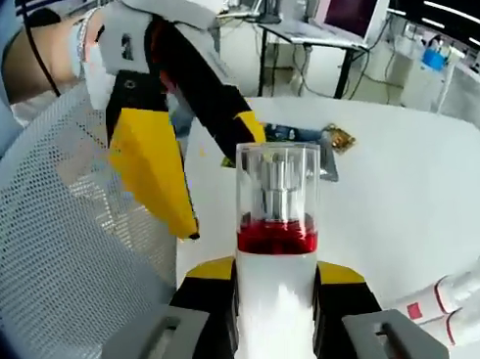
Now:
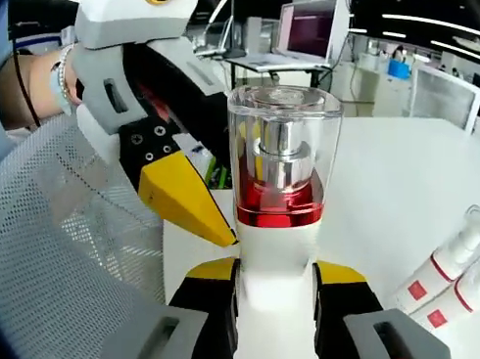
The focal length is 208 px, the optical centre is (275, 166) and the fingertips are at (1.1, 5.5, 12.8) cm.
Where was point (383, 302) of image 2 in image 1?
[382, 304]
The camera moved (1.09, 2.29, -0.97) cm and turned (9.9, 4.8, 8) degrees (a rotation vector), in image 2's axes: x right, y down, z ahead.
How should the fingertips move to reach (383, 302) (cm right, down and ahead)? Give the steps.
Same point in image 1: (382, 304)
Lens distortion: too large to triangulate
Estimated depth ≈ 14.5 cm
Right of the camera ≈ 10.2 cm
Down from the camera ≈ 12.8 cm
From the fingertips = (right, down, depth) - fingertips = (10.2, 12.8, 14.5) - (1.1, 5.5, 12.8) = (9.1, 7.3, 1.7) cm
Between the fingers? no
